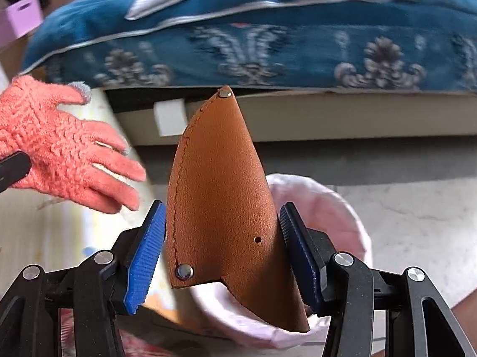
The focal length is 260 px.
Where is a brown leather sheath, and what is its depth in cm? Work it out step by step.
Pixel: (224, 208)
Edge pixels: (166, 235), (275, 205)
Size in pixels = √((275 − 166)² + (235 − 205)²) = 113 px
Real size ≈ 5.0 cm
Depth = focal length × real size ÷ size in pixels = 260 × 5.0 ÷ 113 = 11.5 cm
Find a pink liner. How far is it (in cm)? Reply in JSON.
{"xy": [337, 216], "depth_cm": 37.4}
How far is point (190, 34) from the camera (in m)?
0.494
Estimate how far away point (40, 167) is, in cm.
14.5
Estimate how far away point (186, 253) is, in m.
0.102
